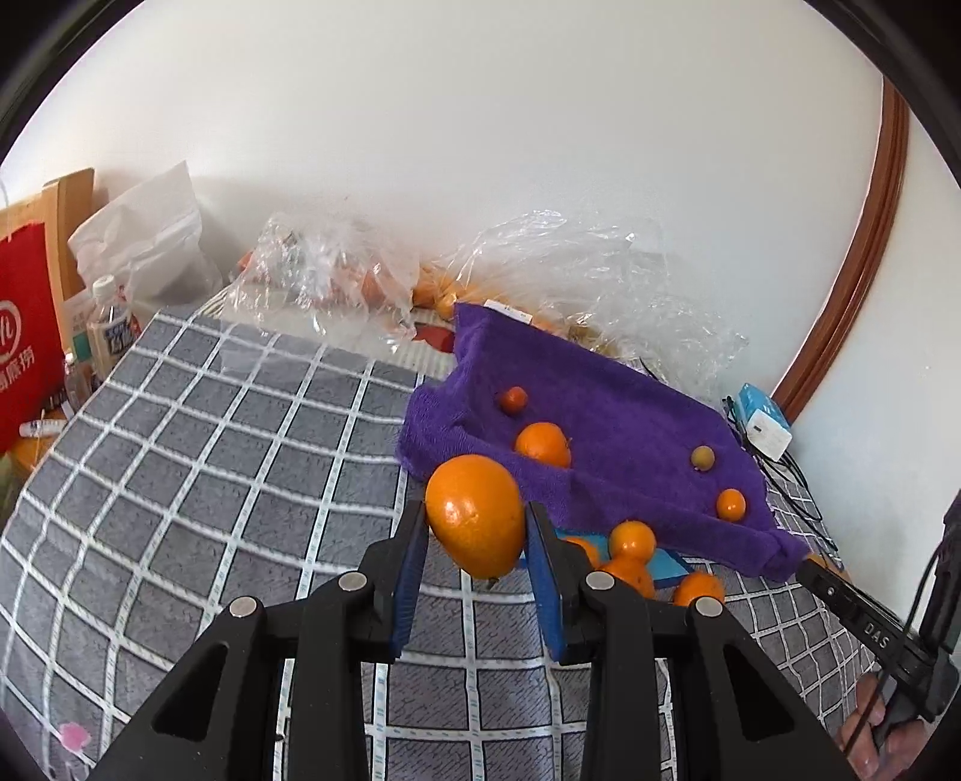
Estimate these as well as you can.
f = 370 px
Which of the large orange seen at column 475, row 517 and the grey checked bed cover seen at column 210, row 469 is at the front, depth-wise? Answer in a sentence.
Comparing how far the large orange seen at column 475, row 517 and the grey checked bed cover seen at column 210, row 469 are from the camera, the nearer is the large orange.

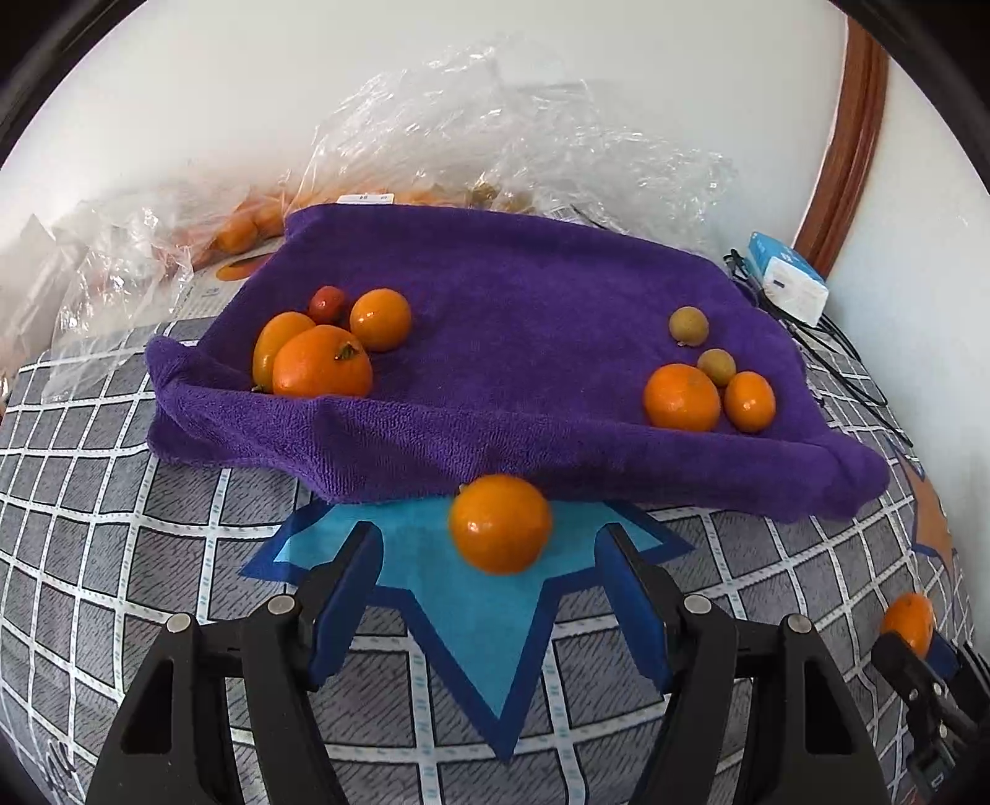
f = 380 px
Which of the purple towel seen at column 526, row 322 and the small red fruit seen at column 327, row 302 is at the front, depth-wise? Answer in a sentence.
Comparing how far the purple towel seen at column 526, row 322 and the small red fruit seen at column 327, row 302 are from the camera, the nearer is the small red fruit.

